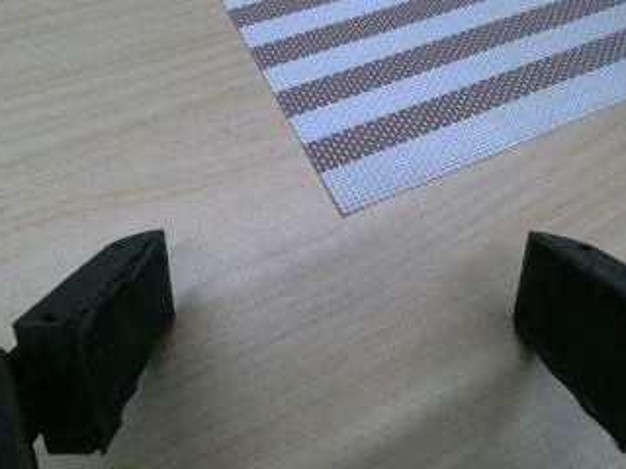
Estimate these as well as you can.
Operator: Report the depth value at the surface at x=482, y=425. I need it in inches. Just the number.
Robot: 3.6
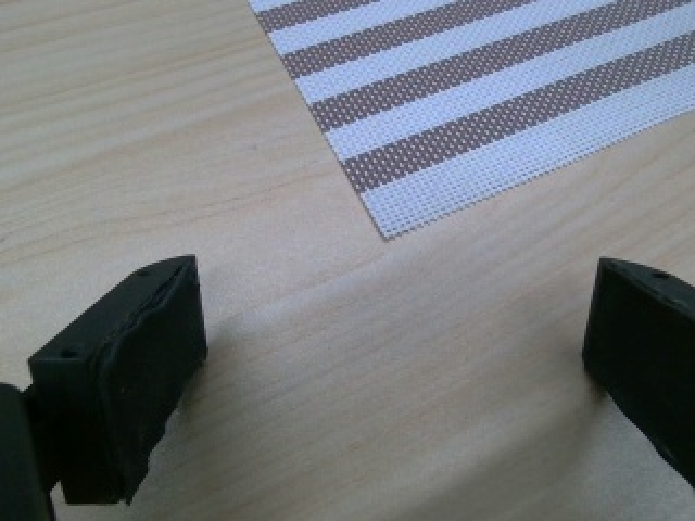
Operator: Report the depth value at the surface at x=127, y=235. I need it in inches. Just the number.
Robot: 4.6
